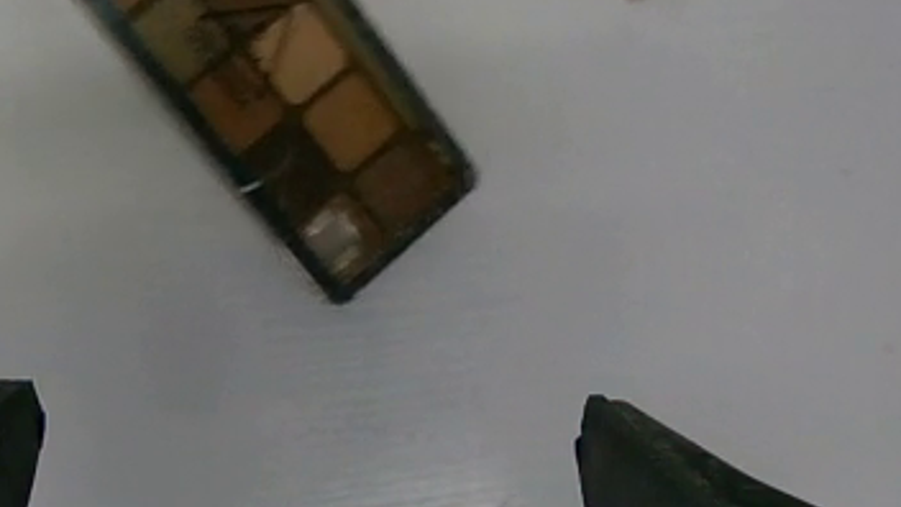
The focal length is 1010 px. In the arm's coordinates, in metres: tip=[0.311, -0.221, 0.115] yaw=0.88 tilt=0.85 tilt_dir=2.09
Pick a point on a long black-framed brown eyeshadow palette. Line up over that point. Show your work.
Long black-framed brown eyeshadow palette: at (229, 11)
Where the gripper would land: (162, 330)
Gap right in the picture ≈ 0.014 m
Gap up in the picture ≈ 0.075 m
Picture right, in the arm's axes = (cos(yaw), sin(yaw)) = (cos(0.88), sin(0.88)) = (0.637, 0.771)
Picture up, in the arm's axes = (-sin(yaw), cos(yaw)) = (-0.771, 0.637)
Move = gap right * picture right + gap up * picture up = 0.014 * (0.637, 0.771) + 0.075 * (-0.771, 0.637) = (-0.049, 0.059) m
New position = tip + move = (0.311, -0.221) + (-0.049, 0.059) = (0.262, -0.162) m
Distance to move = sqrt((-0.049)^2 + 0.059^2) = 0.077 m
Lined up before the move (within 0.02 m)? 0.077 >= 0.02, so no
